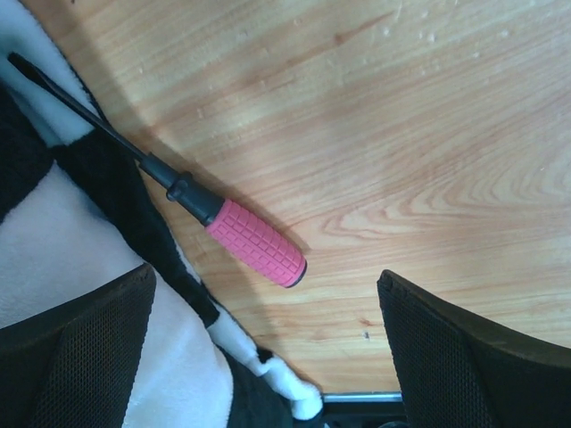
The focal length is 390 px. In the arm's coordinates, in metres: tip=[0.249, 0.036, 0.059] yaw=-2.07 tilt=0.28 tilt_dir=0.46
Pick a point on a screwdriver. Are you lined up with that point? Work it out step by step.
Screwdriver: pixel (253, 242)
Where the gripper would land: (288, 193)
Offset right in the image ≈ -0.012 m
Offset up in the image ≈ -0.019 m
Image right, in the arm's axes = (cos(yaw), sin(yaw)) = (cos(-2.07), sin(-2.07)) = (-0.479, -0.878)
Image up, in the arm's axes = (-sin(yaw), cos(yaw)) = (0.878, -0.479)
Move = offset right · image right + offset up · image up = -0.012 · (-0.479, -0.878) + (-0.019) · (0.878, -0.479) = (-0.011, 0.020) m
Goal = tip + move = (0.249, 0.036) + (-0.011, 0.020) = (0.238, 0.056) m
Length of the move = √((-0.011)² + 0.020²) = 0.023 m
Lined up (within 0.02 m)? 0.023 ≥ 0.02, so no
